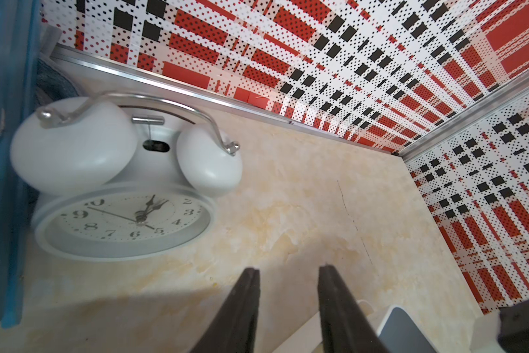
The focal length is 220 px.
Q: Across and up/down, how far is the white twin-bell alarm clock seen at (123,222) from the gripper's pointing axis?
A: To line the gripper up with the white twin-bell alarm clock seen at (123,222) in its own frame, it should move 11.9 cm to the left and 2.4 cm down.
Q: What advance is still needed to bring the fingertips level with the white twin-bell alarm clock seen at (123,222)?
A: The fingertips would draw level with the white twin-bell alarm clock seen at (123,222) after a forward move of 5.9 cm.
